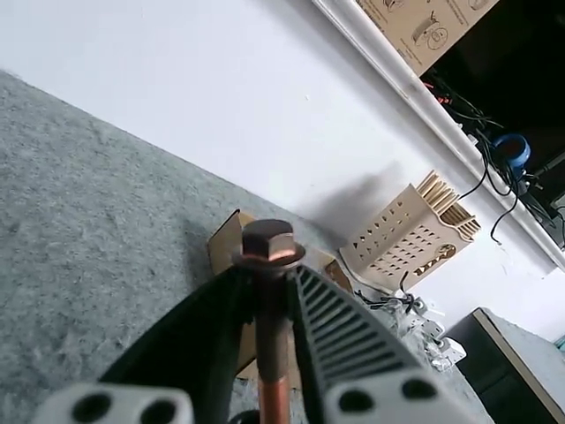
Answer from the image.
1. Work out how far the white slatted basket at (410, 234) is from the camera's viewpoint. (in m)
I'd estimate 0.596 metres.
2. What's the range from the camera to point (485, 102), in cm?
I'd say 83.8 centimetres.
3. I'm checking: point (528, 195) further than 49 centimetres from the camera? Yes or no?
yes
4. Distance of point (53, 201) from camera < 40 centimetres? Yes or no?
yes
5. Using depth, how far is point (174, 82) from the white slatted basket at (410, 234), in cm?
They're about 39.0 centimetres apart.
